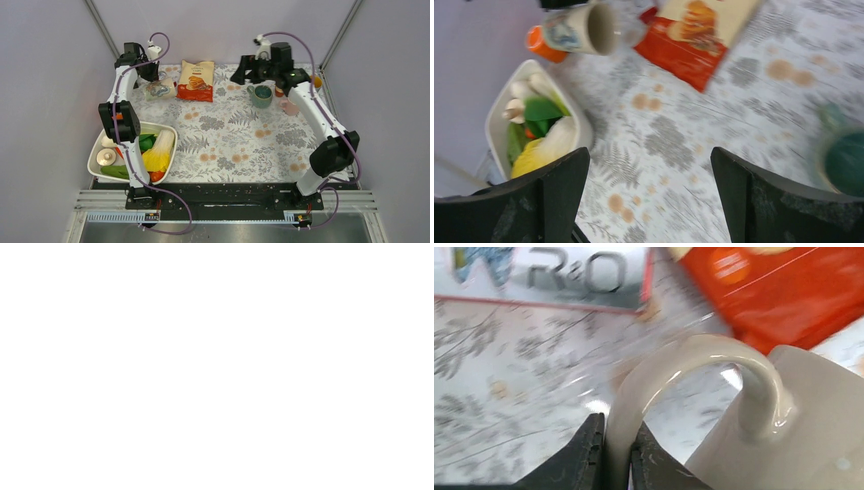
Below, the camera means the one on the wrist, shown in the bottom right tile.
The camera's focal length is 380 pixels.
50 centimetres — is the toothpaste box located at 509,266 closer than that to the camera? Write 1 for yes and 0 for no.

1

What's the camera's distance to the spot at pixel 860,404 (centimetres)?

13.6 centimetres.

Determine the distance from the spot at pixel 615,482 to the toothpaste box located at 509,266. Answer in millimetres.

179 millimetres.

